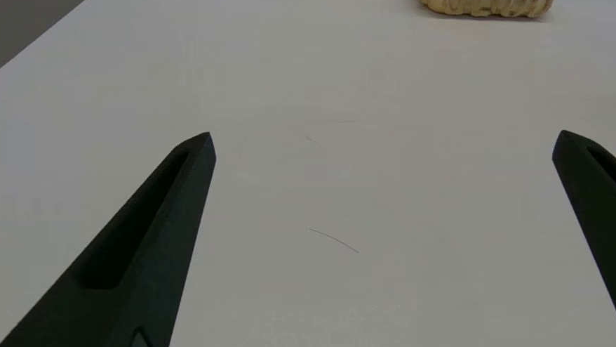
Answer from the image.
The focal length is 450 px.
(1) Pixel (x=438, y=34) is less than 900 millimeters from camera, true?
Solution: Yes
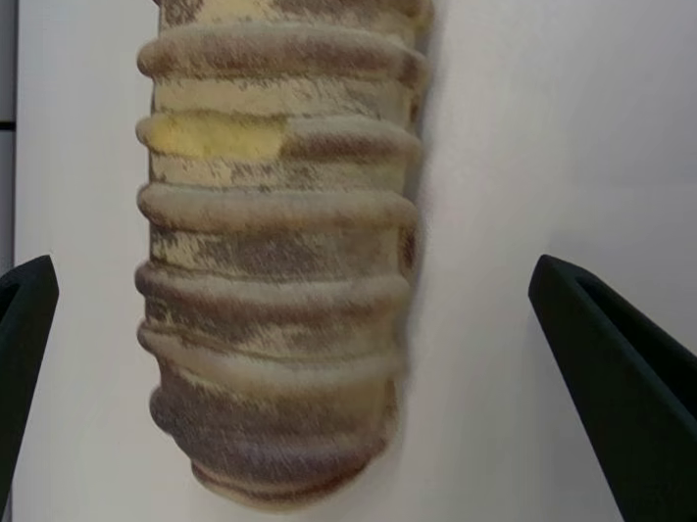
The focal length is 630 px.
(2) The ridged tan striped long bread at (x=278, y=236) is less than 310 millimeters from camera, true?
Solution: Yes
